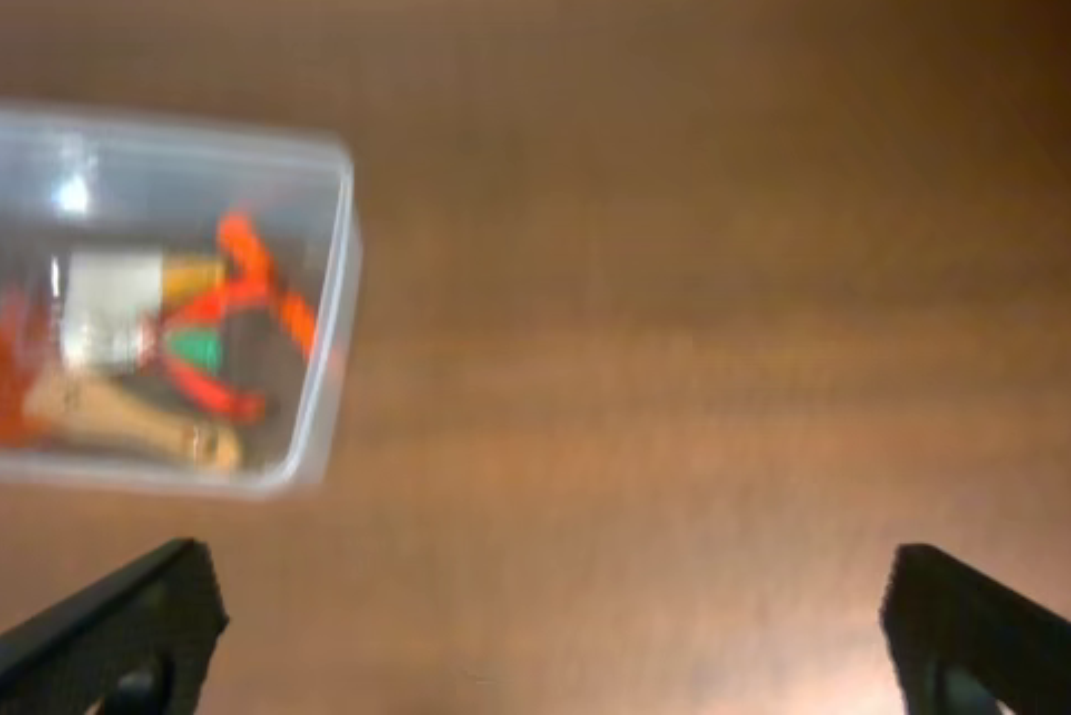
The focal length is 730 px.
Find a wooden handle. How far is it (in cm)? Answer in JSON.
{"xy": [76, 402], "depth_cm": 41.7}
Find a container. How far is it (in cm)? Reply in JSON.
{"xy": [92, 257], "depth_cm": 42.6}
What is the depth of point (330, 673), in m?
0.394
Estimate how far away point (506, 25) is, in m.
0.552
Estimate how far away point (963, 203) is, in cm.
51.9
